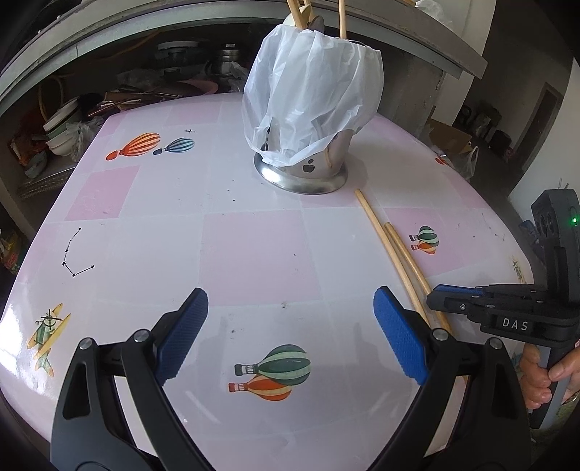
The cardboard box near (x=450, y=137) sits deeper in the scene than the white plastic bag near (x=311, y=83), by 66 centimetres.
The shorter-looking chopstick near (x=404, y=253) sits 21 centimetres from the camera.
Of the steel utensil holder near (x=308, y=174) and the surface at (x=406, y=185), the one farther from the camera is the surface at (x=406, y=185).
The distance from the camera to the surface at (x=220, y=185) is 23 centimetres.
